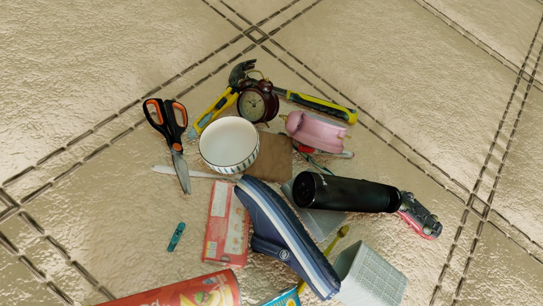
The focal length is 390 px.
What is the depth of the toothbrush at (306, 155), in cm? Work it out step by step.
Edge pixels: (278, 132), (328, 174)
Real span across the view: about 14.3 cm
Span in pixels = sqrt((328 - 278)^2 + (174 - 132)^2) = 65 px
Distance from the camera = focal length * real span / span in pixels = 390 * 14.3 / 65 = 85.8 cm
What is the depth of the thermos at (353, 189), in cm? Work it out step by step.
Edge pixels: (291, 188), (402, 197)
Real span across the view: about 22.1 cm
Span in pixels = sqrt((402 - 291)^2 + (197 - 188)^2) = 111 px
Distance from the camera = focal length * real span / span in pixels = 390 * 22.1 / 111 = 77.6 cm
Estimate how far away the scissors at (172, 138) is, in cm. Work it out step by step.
Edge pixels: (144, 101), (191, 194)
Real span across the view: about 19.7 cm
Span in pixels = sqrt((191 - 144)^2 + (194 - 101)^2) = 104 px
Distance from the camera = focal length * real span / span in pixels = 390 * 19.7 / 104 = 73.9 cm
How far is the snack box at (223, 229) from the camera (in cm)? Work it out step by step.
Edge pixels: (234, 183), (221, 265)
Real span across the view: about 14.9 cm
Span in pixels = sqrt((234 - 221)^2 + (265 - 183)^2) = 83 px
Distance from the camera = focal length * real span / span in pixels = 390 * 14.9 / 83 = 70.0 cm
